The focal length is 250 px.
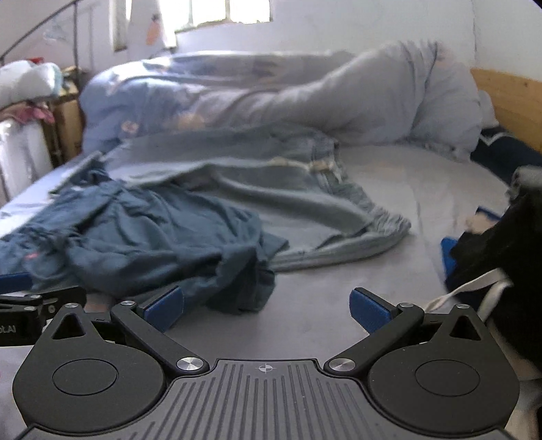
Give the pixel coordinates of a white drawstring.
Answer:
[489, 278]

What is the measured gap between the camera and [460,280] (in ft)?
0.671

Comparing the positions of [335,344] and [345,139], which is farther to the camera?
[345,139]

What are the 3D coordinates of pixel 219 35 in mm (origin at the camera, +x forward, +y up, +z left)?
(1024, 907, 244)

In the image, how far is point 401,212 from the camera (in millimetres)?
381

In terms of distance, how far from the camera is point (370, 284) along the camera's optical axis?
25.5 cm

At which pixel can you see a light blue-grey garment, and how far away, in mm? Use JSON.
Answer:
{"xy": [304, 209], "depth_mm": 362}

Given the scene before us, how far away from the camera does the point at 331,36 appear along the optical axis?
3.196ft

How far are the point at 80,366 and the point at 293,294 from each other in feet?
0.720

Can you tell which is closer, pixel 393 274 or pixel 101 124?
pixel 393 274

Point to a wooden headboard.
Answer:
(511, 103)

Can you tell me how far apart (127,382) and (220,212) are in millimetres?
337

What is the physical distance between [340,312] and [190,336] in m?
0.138

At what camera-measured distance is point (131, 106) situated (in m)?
0.658

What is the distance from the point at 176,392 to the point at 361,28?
4.486 feet

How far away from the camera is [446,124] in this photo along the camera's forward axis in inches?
25.54

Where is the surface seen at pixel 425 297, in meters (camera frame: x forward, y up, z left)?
(0.232, -0.081, -0.163)

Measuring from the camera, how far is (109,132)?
27.21 inches

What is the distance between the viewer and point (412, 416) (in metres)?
0.034

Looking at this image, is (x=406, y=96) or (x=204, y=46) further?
(x=204, y=46)
